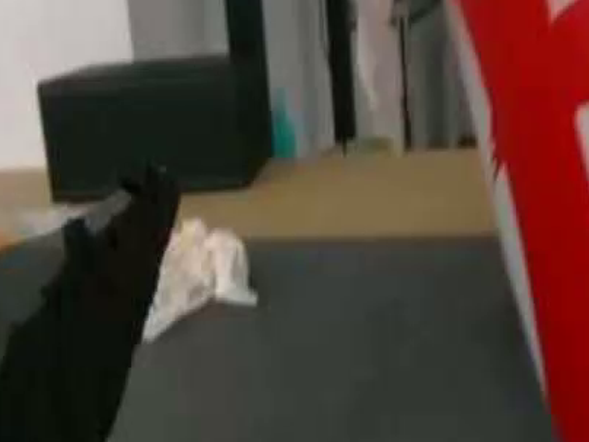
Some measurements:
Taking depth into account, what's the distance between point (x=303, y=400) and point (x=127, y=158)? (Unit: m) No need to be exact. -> 0.40 m
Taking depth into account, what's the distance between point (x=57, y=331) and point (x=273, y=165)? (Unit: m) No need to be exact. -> 0.72 m
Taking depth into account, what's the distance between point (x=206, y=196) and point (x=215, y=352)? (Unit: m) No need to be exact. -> 0.29 m
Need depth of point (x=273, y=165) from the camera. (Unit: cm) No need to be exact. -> 81 cm
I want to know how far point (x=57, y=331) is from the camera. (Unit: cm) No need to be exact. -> 9 cm
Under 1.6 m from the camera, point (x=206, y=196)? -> yes
